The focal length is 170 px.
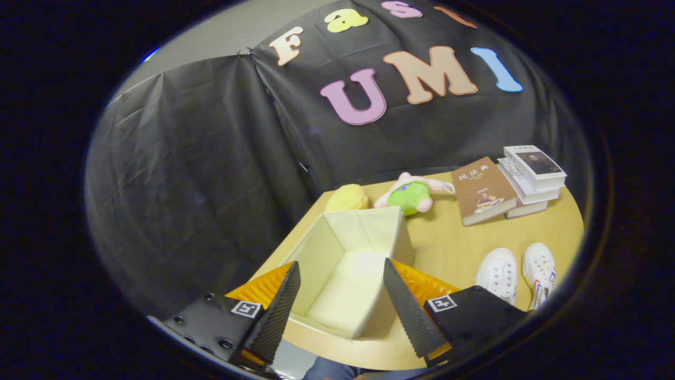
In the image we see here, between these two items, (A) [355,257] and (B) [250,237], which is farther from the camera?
(B) [250,237]

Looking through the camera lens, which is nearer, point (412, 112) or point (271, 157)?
point (412, 112)

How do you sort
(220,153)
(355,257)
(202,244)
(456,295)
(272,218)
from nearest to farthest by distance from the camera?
(456,295)
(355,257)
(202,244)
(220,153)
(272,218)

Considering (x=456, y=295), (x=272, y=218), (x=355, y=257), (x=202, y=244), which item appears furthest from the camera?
(x=272, y=218)

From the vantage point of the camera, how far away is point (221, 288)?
571mm

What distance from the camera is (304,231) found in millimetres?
717

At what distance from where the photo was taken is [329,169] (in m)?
1.078

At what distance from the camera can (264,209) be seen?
86.3cm

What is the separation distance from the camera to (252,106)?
0.812 meters

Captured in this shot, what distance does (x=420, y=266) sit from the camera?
33.7 cm

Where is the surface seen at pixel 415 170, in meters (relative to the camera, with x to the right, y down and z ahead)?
(0.396, -0.163, 0.859)

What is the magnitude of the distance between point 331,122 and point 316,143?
17.9 centimetres

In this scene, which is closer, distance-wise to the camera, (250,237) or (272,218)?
(250,237)

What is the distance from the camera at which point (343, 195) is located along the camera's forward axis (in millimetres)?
627

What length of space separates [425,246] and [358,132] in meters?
0.728

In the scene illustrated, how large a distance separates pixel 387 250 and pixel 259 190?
2.418ft

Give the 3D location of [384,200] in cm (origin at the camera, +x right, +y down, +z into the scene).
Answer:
(14.0, 1.3, 55.5)

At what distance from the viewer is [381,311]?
17.6 cm

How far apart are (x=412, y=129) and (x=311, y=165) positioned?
0.626 metres

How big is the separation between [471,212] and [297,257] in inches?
17.35

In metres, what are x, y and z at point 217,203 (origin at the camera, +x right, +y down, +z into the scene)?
(-0.593, 0.039, 0.672)

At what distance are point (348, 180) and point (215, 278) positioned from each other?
3.269 ft

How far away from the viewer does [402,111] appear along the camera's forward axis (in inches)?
27.55
